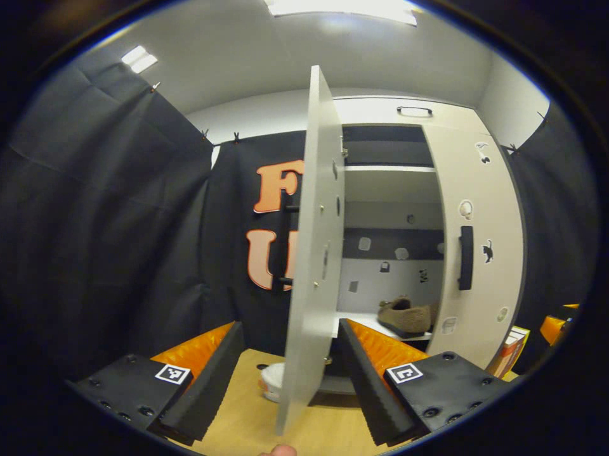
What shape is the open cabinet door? The open door is a tall, narrow rectangle.
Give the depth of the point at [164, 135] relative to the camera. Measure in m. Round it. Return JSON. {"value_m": 0.63}
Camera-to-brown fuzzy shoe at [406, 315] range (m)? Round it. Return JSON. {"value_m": 0.37}
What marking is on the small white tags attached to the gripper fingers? Black-and-white square marker patterns
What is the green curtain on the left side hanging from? The curtain on the left is black rather than green, and it hangs from near the top of the wall.
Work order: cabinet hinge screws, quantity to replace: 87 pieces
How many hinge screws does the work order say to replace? The work order says to replace 87 pieces.
